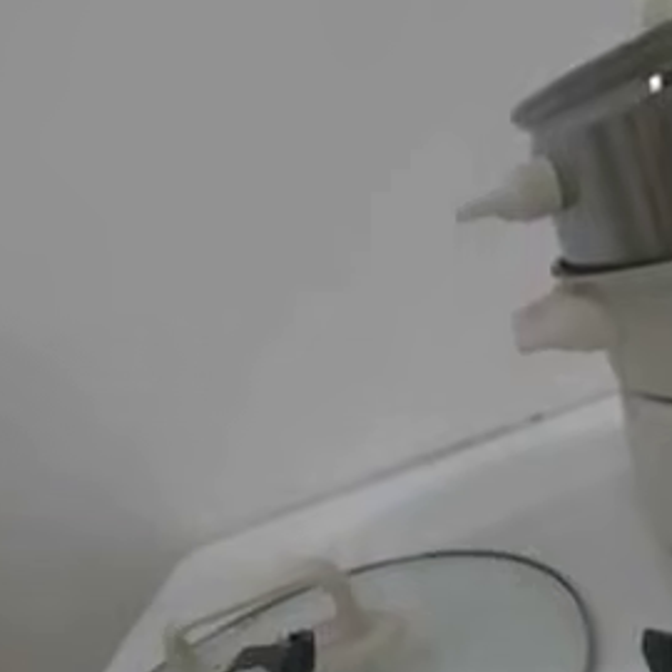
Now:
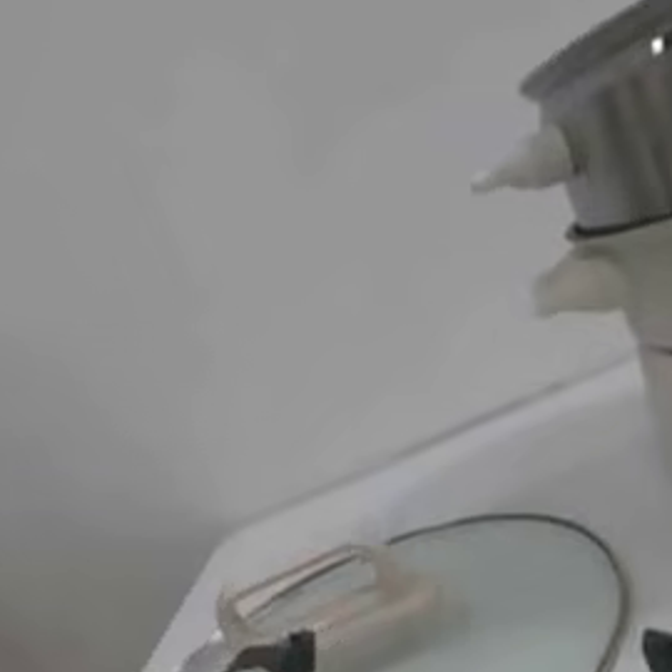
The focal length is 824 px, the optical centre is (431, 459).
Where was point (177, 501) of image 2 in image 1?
[141, 515]
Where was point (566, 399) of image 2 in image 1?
[544, 434]
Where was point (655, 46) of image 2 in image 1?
[653, 83]
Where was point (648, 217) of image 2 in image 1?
[637, 259]
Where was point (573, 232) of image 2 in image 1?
[559, 267]
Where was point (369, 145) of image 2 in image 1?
[359, 165]
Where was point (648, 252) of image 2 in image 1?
[635, 296]
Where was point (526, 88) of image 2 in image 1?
[518, 116]
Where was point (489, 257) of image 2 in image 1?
[474, 285]
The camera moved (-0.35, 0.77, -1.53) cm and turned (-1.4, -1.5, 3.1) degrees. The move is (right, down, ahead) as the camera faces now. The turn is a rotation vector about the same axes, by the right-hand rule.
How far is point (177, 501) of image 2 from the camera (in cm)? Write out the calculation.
Same point in image 1: (141, 515)
Lens distortion: small
Corrected for the turn = (141, 515) rotated by (1.4, 1.5, -3.1) degrees = (168, 509)
Parallax in x = 168 − 177 = -9 px, too small to triangulate
Depth by eye ≈ 77.5 cm
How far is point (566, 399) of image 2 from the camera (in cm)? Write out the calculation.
Same point in image 1: (544, 434)
Lens distortion: small
Corrected for the turn = (544, 434) rotated by (1.4, 1.5, -3.1) degrees = (564, 407)
Parallax in y = 407 − 399 = 8 px, too small to triangulate
Depth by eye ≈ 69.3 cm
